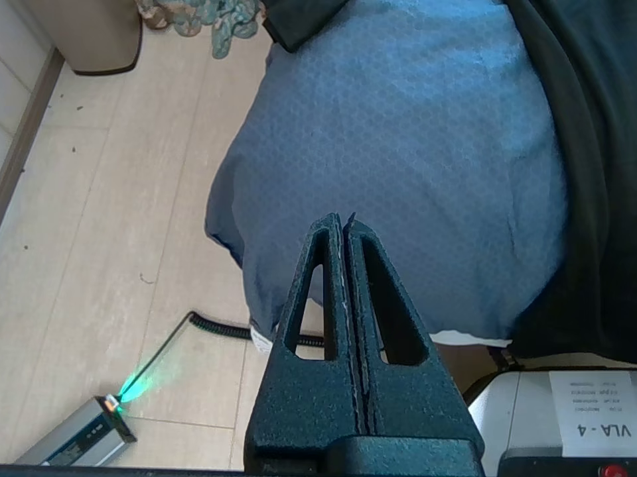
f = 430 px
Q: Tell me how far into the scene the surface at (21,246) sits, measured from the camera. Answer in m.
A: ~1.007 metres.
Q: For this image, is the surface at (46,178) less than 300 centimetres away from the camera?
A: Yep.
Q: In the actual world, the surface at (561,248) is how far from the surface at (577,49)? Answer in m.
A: ~0.140 metres.
